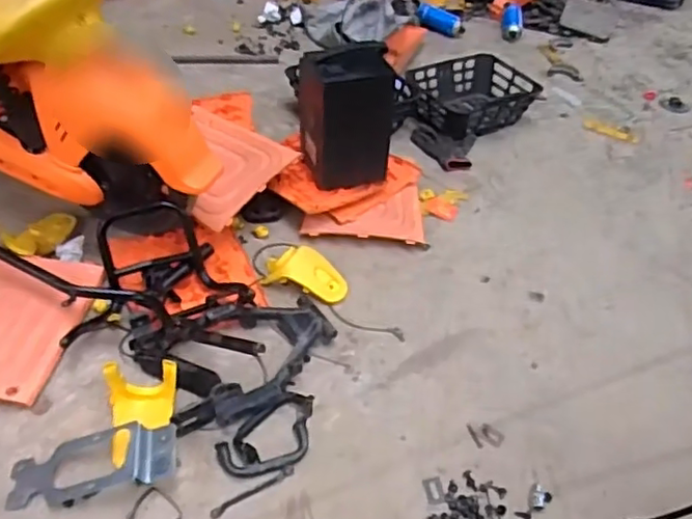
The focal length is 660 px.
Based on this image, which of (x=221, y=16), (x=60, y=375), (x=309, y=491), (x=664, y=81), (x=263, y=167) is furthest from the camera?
(x=221, y=16)

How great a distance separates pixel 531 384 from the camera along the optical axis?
1.173 metres

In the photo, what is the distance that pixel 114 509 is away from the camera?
960mm

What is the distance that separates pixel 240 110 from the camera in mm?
1638

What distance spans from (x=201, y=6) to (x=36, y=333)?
1539 mm

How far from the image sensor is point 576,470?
1055 millimetres

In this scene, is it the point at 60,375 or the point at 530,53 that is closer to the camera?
the point at 60,375

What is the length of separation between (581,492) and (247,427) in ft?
1.764

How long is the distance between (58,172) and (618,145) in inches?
54.80

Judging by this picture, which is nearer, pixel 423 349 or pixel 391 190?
pixel 423 349

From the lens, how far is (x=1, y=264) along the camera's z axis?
1265 millimetres

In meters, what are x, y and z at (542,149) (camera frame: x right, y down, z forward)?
(0.519, -0.290, 1.742)

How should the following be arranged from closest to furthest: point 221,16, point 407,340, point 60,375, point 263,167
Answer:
point 60,375 → point 407,340 → point 263,167 → point 221,16

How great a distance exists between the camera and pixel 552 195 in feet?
5.301

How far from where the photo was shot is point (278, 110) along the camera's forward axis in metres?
1.830

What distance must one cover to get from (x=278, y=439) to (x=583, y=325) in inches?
25.12

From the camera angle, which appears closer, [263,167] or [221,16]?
[263,167]

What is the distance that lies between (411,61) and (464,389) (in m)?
1.287

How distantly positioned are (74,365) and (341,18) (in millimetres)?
1451

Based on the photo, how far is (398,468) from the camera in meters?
1.045

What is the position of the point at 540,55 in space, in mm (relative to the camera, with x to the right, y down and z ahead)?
(623, -654, 2113)

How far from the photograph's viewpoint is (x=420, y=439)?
1082 mm

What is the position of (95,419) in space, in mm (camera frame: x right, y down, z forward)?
(-408, 262, 1069)
